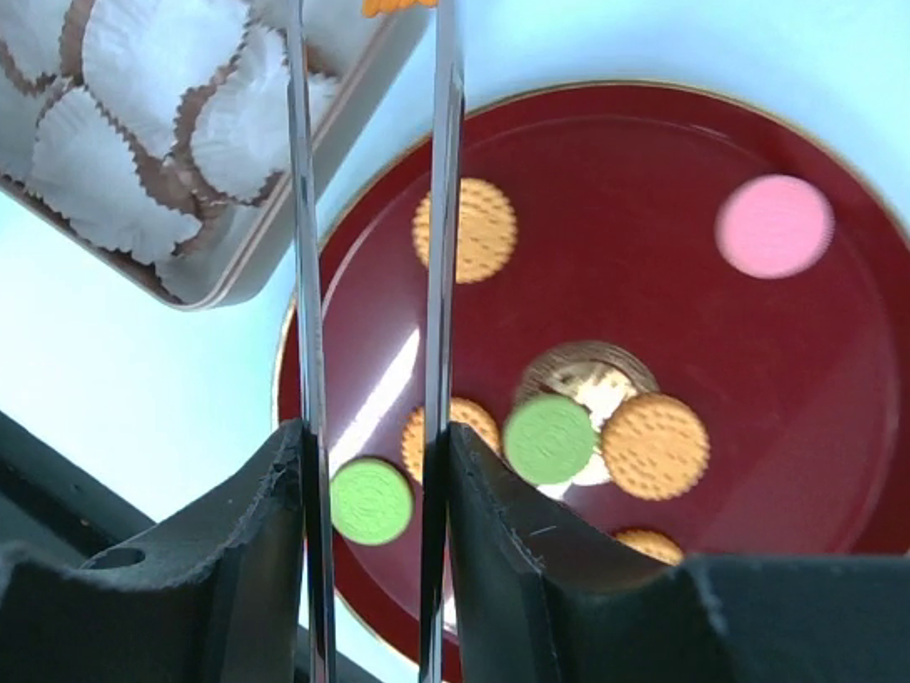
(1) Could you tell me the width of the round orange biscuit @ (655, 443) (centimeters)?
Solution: 4.9 cm
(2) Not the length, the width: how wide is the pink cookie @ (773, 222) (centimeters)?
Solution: 4.8 cm
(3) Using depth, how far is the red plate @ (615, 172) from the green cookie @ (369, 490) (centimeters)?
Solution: 19.3 cm
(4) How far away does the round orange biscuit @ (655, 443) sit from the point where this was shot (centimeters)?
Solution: 30.4 cm
